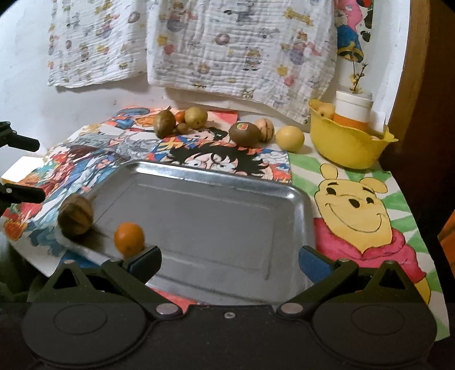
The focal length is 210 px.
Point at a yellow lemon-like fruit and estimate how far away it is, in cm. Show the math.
Pixel: (290, 139)
Edges: (275, 134), (304, 142)
Apparent span = sqrt((304 - 275)^2 + (142 - 134)^2) = 30 px
Physical span: about 6.2 cm
Depth = focal length * physical span / apparent span = 210 * 6.2 / 30 = 43.4 cm
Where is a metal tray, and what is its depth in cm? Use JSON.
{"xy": [287, 199], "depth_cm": 29.7}
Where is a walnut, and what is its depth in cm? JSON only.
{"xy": [264, 129], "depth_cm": 43.8}
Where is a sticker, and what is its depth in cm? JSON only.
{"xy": [242, 125], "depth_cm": 40.8}
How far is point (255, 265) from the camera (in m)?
0.210
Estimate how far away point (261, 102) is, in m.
0.493
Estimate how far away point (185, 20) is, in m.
0.375
